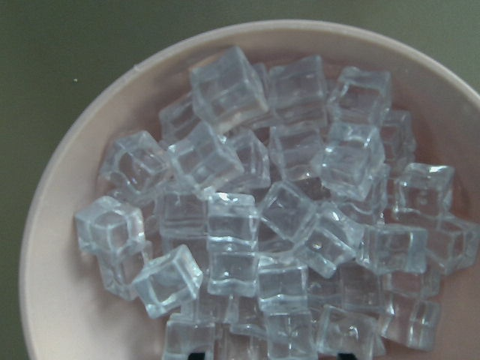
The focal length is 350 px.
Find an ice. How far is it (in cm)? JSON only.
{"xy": [167, 283], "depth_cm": 15.9}
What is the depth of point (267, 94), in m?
0.143
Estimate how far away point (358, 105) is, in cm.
14.4
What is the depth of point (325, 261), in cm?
16.2
